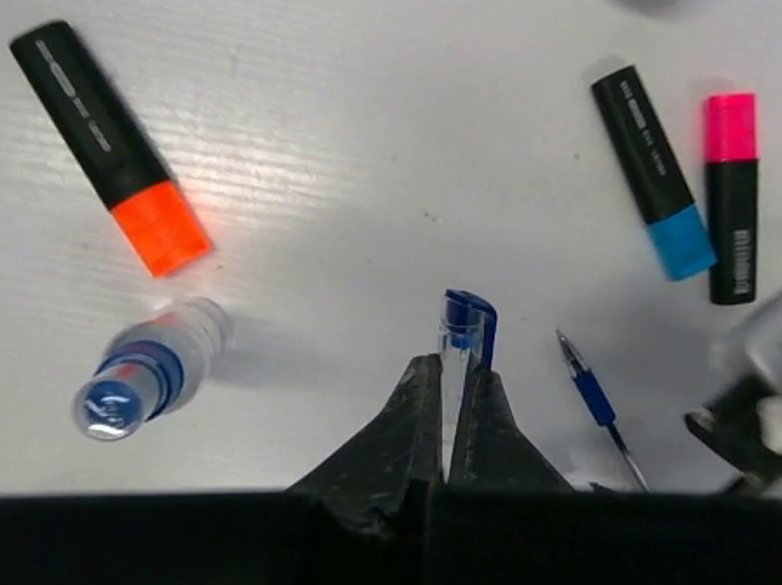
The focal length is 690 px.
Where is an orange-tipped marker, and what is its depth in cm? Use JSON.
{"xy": [128, 174], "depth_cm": 26.9}
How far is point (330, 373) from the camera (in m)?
0.313
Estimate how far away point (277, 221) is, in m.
0.300
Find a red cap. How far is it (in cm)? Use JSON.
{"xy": [732, 114], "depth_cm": 33.1}
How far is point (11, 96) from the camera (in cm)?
27.0
